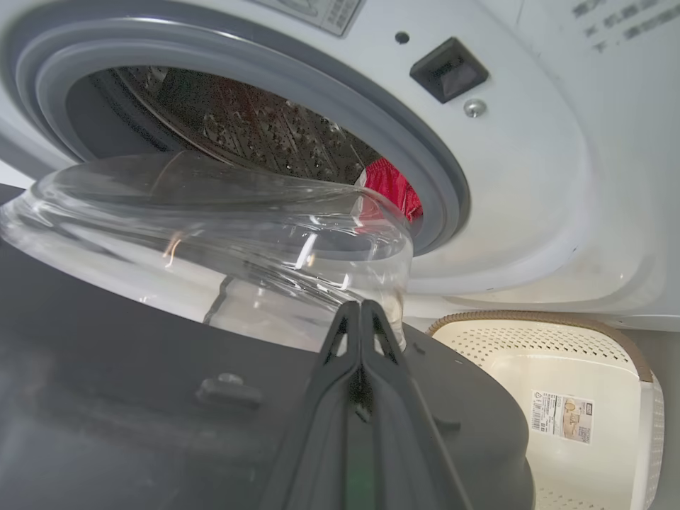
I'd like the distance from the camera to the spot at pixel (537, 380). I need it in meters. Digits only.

0.496

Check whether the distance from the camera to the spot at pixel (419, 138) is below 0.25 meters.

yes

